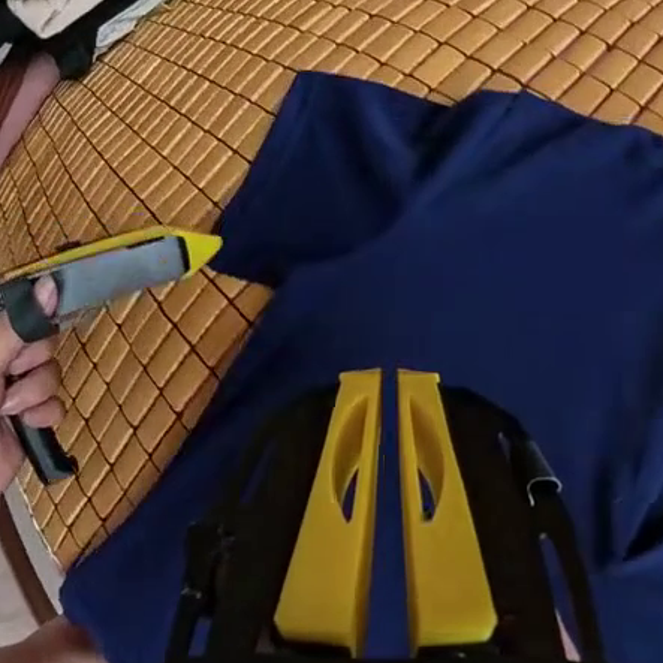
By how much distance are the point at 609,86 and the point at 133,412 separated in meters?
0.393

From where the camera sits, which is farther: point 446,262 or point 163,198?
point 163,198

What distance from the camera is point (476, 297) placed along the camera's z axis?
20.9 centimetres

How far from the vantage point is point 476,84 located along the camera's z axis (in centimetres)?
25.0

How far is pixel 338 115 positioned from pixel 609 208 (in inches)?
7.21

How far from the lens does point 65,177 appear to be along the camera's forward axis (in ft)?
1.289

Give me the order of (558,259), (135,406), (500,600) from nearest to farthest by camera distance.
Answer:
(500,600)
(558,259)
(135,406)

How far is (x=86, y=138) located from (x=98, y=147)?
0.038 meters

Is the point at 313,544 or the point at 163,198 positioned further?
the point at 163,198

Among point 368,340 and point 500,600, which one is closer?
point 500,600

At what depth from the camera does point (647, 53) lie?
0.702ft

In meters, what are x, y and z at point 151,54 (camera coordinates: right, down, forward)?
(-0.204, -0.306, 0.397)

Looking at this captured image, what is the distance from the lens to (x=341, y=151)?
26.3cm

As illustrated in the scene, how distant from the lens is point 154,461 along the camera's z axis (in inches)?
10.22

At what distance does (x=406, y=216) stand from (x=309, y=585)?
207mm

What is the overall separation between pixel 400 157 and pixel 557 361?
15.1 cm

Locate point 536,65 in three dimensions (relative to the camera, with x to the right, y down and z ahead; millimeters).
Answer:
(134, -188, 238)

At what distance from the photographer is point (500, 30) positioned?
0.256 meters

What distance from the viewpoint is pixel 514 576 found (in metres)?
0.058

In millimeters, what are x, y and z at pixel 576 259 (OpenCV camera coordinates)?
(127, -40, 196)

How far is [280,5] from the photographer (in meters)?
0.341

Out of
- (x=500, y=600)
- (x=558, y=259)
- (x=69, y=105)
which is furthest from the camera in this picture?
(x=69, y=105)

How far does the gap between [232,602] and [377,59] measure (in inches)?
13.22
